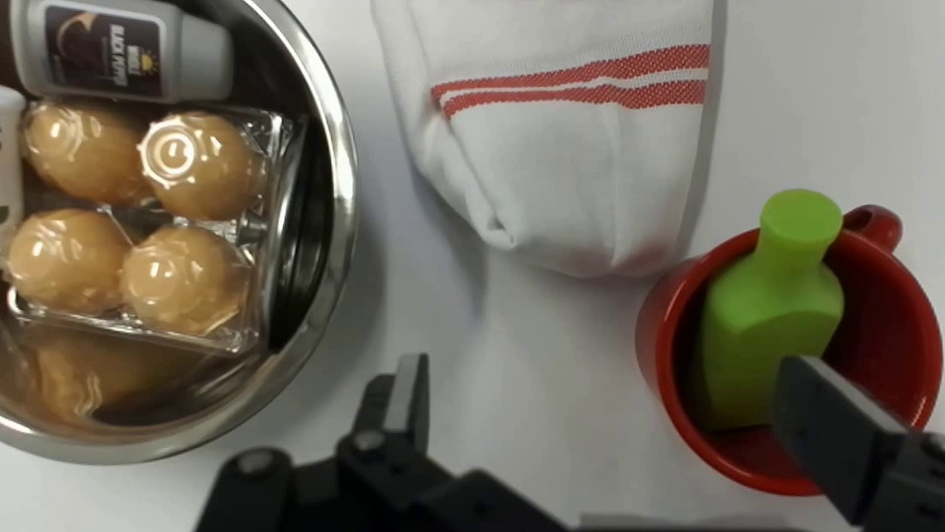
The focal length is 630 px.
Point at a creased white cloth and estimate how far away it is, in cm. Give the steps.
Pixel: (566, 155)
Edge pixels: (405, 138), (704, 138)
Size in pixels = 704 - 405 = 299 px
Actual size ≈ 12.8 cm
Depth = focal length · actual size / size in pixels = 630 · 12.8 / 299 = 27.0 cm
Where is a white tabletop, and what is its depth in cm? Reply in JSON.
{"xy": [531, 396], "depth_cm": 30.0}
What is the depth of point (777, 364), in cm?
22.7
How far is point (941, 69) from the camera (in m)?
0.28
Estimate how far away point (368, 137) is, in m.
0.30
